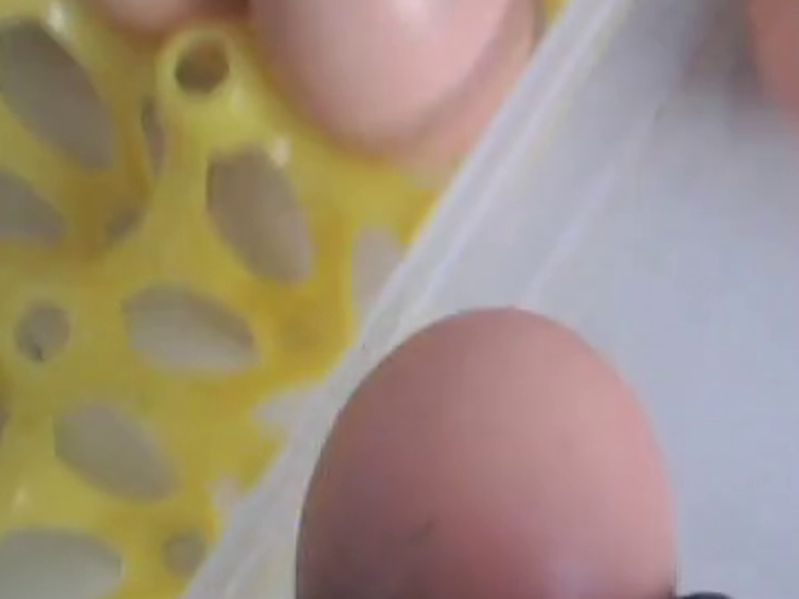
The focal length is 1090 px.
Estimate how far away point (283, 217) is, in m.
0.20
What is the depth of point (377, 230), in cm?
19.2
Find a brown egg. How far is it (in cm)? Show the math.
Location: (399, 41)
Edges: (257, 26), (535, 26)
Size in pixels = 535 - 257 = 278 px
Actual size ≈ 4.4 cm
Distance = focal length * actual size / size in pixels = 1090 * 4.4 / 278 = 17.3 cm
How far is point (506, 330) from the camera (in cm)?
11.9
